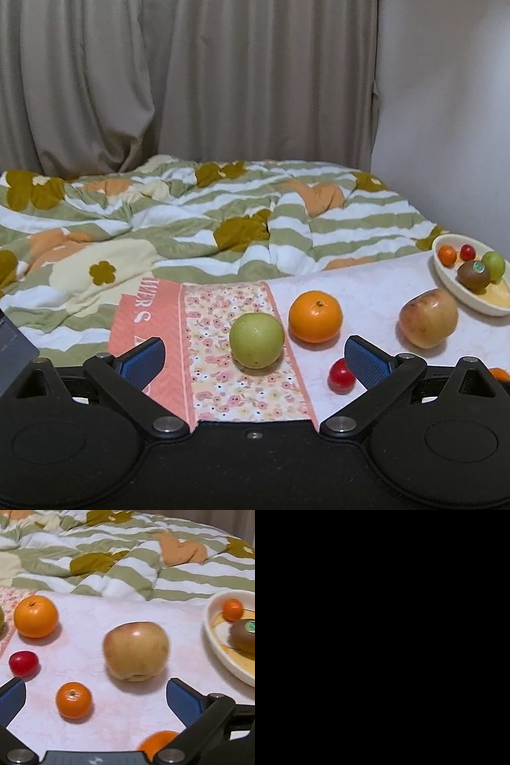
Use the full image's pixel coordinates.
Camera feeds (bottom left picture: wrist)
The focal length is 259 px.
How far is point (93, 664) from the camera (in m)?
0.307
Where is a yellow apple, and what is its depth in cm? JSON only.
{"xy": [136, 650], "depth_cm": 25.1}
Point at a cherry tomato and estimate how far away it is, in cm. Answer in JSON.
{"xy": [23, 663], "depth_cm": 27.9}
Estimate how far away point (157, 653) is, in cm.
25.2
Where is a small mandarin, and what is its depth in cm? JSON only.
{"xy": [73, 699], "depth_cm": 24.1}
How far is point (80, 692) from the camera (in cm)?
24.5
